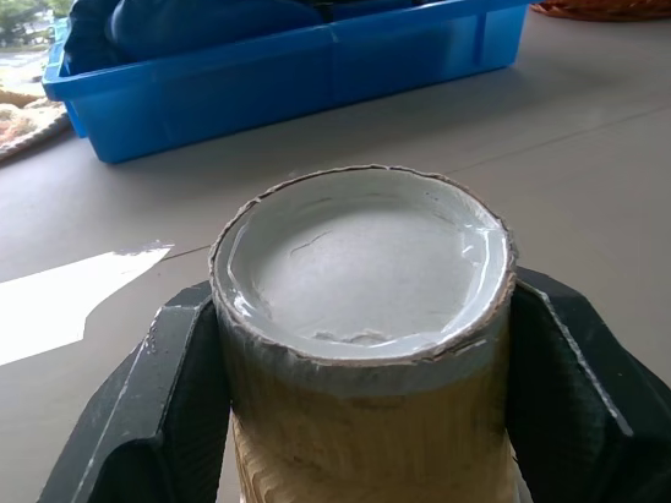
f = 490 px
[INFO] the paper cup at (x=369, y=345) camera range: 2.7 in
[INFO] closer: point (x=44, y=151) or point (x=530, y=282): point (x=530, y=282)
[INFO] point (x=364, y=448) distance to camera: 2.8 in
[INFO] Euclidean distance point (x=329, y=240) to the paper cup at (x=369, y=345): 1.1 in
[INFO] point (x=338, y=413) distance from viewpoint: 2.7 in
